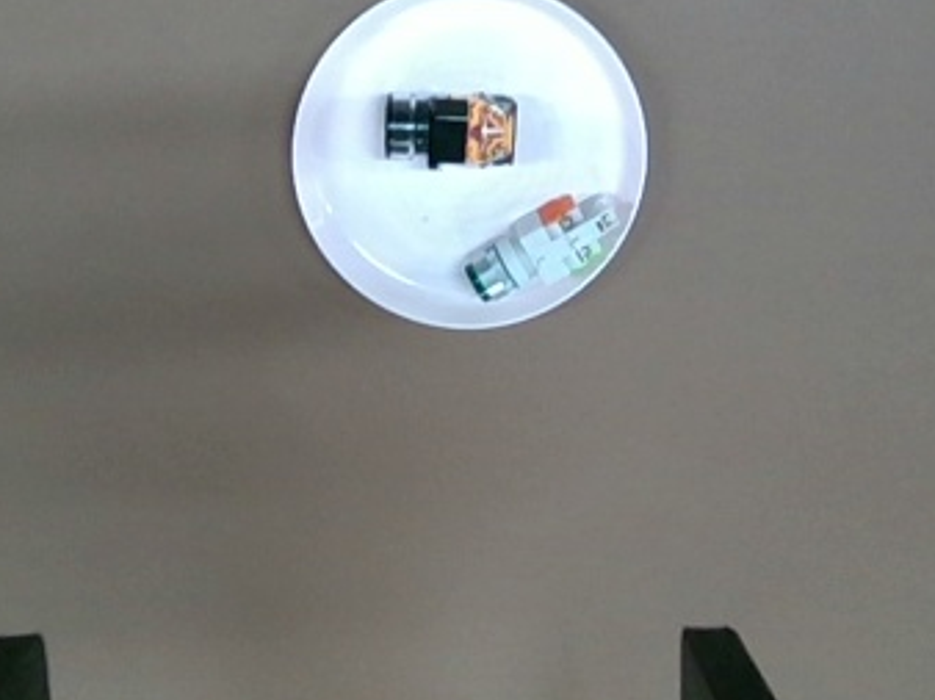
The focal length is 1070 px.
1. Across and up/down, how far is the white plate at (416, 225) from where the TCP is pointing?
Roughly 0.2 inches to the right and 1.2 inches up.
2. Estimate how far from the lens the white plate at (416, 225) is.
Looks like 22.9 inches.
